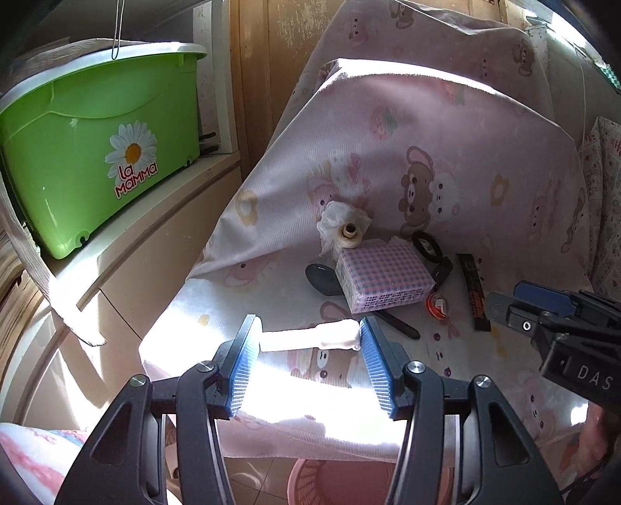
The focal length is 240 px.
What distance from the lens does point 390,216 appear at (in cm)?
23.9

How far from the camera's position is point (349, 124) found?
0.596 feet

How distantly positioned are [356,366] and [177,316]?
0.526ft

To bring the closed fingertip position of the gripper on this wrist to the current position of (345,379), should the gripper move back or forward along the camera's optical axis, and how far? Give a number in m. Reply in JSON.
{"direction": "forward", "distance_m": 0.022}

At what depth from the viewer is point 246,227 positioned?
0.719 ft

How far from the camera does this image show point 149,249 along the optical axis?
1.074 ft

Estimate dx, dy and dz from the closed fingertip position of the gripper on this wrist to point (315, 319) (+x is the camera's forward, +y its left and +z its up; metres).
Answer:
(0.063, -0.005, -0.015)

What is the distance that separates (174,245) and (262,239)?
0.866ft

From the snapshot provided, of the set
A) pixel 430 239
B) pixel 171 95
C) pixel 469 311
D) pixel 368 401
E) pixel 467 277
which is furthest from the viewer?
pixel 171 95

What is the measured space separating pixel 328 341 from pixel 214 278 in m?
0.154

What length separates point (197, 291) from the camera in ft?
0.704

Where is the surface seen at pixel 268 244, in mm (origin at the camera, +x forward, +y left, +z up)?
(224, 38, 14)

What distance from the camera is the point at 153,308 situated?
1.149ft

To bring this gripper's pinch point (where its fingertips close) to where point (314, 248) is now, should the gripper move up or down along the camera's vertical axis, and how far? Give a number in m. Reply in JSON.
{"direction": "up", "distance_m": 0.046}

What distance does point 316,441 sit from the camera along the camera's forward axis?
0.126 metres

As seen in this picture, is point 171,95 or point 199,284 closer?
point 199,284

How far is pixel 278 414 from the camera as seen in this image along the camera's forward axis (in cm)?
13.4

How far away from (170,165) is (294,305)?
15.61 inches

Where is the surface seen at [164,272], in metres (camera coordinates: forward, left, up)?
(0.371, 0.259, -0.024)

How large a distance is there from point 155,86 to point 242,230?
338mm

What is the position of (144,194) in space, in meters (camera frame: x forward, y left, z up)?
(0.359, 0.311, 0.122)

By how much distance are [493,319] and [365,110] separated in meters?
0.192

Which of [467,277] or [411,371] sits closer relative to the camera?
[411,371]

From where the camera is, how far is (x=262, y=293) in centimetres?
21.5

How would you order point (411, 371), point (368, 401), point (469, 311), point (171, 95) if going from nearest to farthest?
point (411, 371), point (368, 401), point (469, 311), point (171, 95)

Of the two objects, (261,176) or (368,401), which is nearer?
(368,401)

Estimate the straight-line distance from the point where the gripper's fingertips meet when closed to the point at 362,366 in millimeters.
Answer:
66
